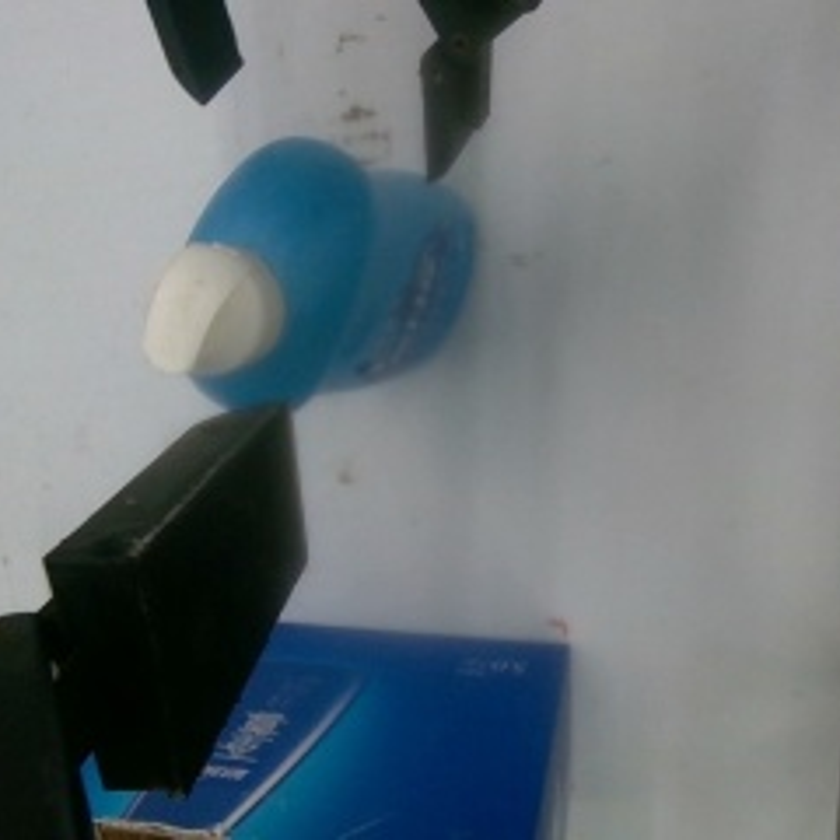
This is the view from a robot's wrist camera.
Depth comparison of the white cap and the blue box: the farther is the blue box.
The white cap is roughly thirty-one millimetres across.
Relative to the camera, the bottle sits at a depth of two hundred nine millimetres.
